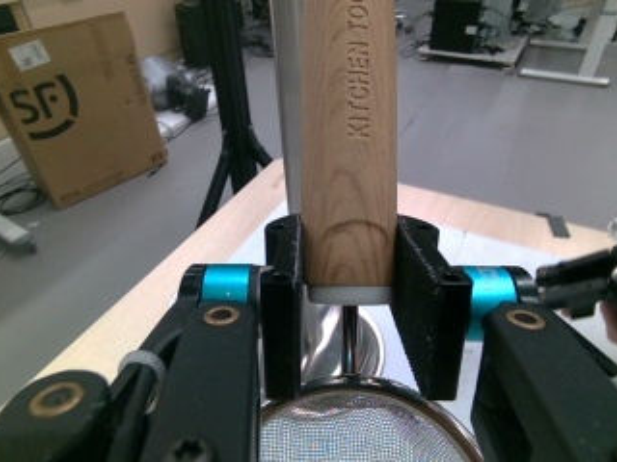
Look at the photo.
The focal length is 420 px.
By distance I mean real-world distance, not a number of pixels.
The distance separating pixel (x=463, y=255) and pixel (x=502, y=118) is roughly 2.1 m.
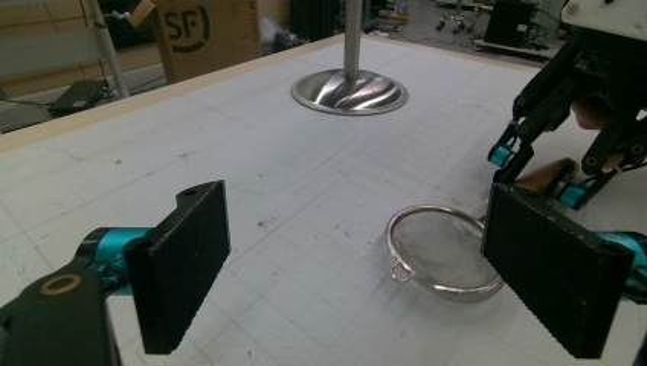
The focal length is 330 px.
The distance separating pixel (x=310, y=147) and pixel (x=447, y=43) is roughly 3.3 m.
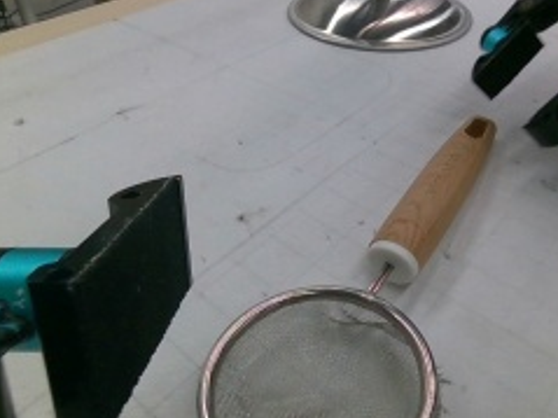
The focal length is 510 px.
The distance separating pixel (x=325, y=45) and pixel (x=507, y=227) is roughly 0.2 m.
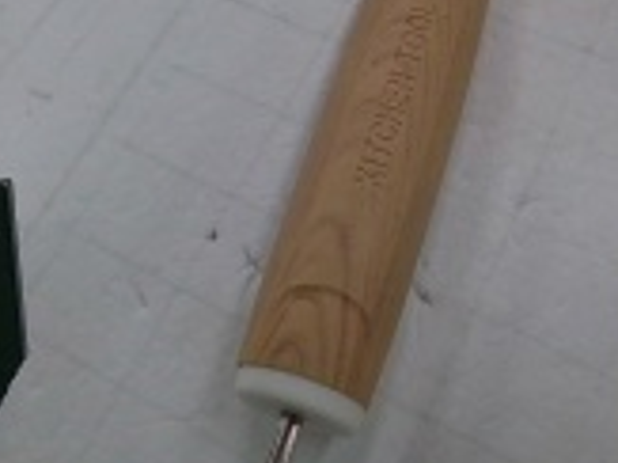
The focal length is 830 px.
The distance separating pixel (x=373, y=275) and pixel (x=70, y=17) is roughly 0.1 m.
